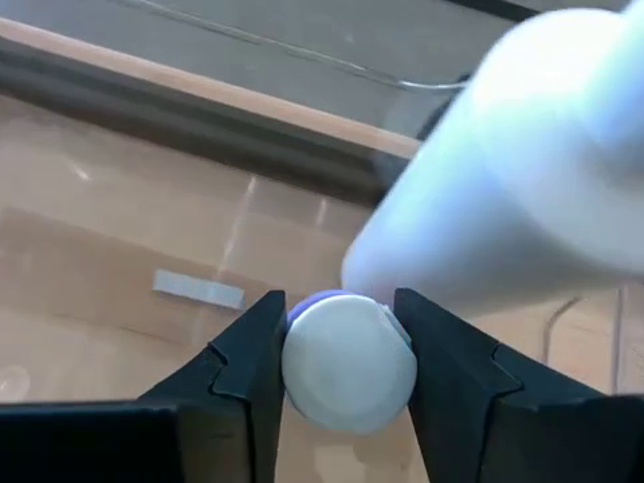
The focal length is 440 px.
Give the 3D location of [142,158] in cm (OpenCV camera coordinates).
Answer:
(-8.6, -4.0, 20.6)

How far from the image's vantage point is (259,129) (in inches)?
7.96

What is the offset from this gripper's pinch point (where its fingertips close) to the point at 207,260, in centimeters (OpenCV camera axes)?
(-5.9, -0.9, 8.7)

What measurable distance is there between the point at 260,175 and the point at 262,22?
0.301 feet

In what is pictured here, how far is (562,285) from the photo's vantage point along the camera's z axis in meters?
0.079

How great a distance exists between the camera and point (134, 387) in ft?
0.586

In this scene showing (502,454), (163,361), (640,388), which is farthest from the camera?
(640,388)

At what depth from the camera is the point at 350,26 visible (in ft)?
0.800

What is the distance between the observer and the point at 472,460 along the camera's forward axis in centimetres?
7.0

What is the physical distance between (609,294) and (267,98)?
19.0cm

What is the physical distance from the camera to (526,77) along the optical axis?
6.6cm

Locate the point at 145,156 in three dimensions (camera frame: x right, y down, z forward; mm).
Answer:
(-85, -41, 206)

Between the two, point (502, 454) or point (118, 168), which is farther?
point (118, 168)

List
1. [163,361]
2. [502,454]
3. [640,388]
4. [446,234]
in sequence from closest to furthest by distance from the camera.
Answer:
[502,454], [446,234], [163,361], [640,388]

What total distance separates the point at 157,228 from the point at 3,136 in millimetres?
89

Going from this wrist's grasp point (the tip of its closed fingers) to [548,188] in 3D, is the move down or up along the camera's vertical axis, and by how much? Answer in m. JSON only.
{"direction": "up", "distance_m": 0.025}

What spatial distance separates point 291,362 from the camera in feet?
0.276

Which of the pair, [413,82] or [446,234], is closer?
[446,234]

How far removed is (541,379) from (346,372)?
0.034m

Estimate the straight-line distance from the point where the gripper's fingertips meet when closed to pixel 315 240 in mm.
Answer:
97

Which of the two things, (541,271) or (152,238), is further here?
(152,238)

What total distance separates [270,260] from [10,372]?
0.384ft

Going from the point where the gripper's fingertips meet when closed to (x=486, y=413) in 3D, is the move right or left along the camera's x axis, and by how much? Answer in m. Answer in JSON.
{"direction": "right", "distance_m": 0.017}

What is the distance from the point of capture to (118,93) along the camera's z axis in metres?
0.199

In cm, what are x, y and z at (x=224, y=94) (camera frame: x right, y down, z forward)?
(-4.6, -7.0, 20.5)

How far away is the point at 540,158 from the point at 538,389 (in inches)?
1.31

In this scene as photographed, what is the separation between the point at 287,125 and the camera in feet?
0.670
